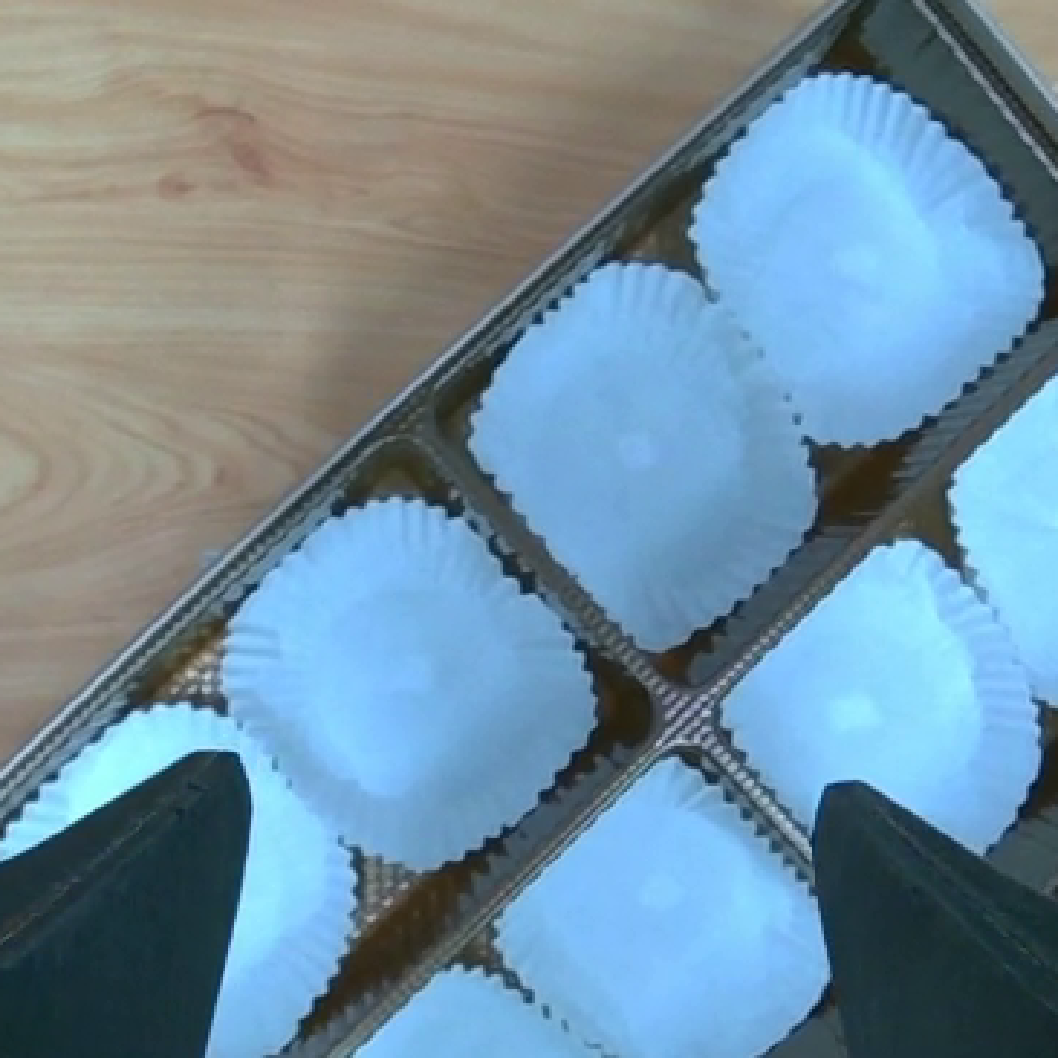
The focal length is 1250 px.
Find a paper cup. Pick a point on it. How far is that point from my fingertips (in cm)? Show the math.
Where the fingertips would meet: at (528, 799), depth ≈ 14.9 cm
Paper cup: at (874, 267), depth ≈ 33.1 cm
Forward = object depth − fingertip depth = 33.1 − 14.9 = 18.2 cm
Right of the fingertips ≈ 9.1 cm
Down from the fingertips ≈ -11.8 cm
Straight-line distance = √(forward² + right² + down²) = √(18.2² + 9.1² + (-11.8)²) = 23.5 cm
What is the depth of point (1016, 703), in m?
0.334
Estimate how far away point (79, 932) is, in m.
0.096
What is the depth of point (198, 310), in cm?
31.8
